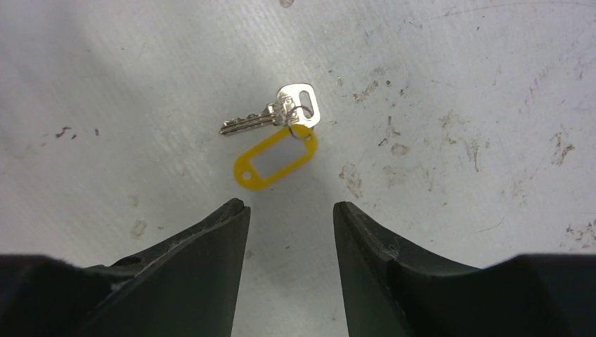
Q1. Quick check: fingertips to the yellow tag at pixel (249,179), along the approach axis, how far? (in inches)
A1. 0.9 inches

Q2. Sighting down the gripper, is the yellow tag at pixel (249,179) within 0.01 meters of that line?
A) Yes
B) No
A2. B

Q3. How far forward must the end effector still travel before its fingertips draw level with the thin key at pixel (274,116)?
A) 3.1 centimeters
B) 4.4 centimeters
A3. B

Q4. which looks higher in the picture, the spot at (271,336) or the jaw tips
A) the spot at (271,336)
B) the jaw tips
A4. B

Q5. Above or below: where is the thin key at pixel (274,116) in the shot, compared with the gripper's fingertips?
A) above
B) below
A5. A

